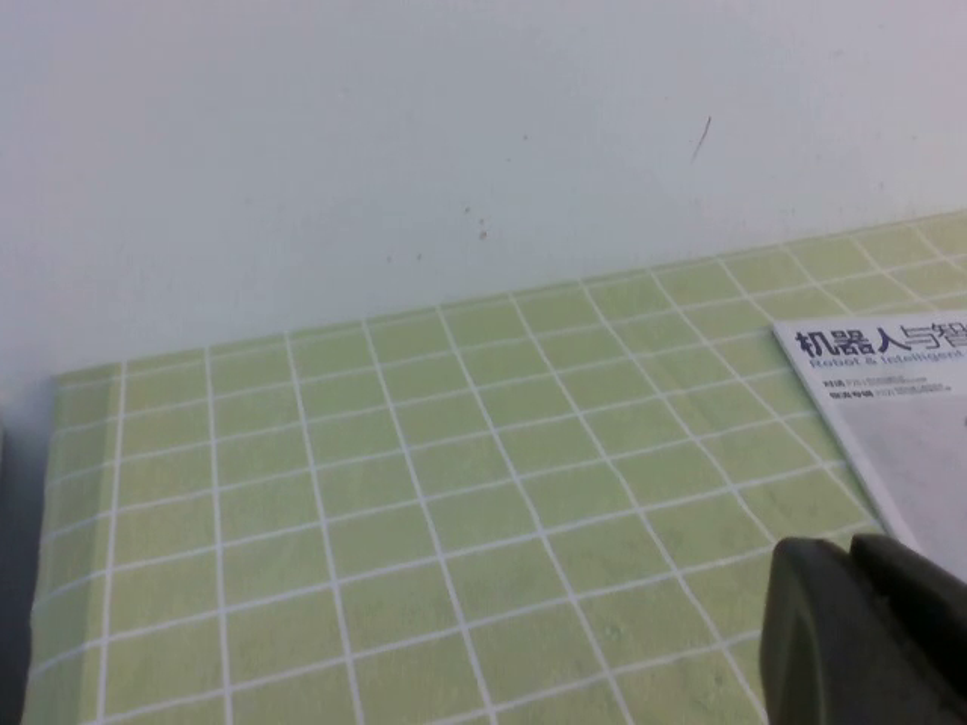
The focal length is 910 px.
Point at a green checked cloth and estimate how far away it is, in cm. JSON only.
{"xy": [508, 506], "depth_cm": 48.5}
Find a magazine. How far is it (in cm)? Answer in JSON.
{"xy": [884, 378], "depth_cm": 57.8}
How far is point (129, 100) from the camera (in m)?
0.51
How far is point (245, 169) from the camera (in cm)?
55.4
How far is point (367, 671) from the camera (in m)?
0.40
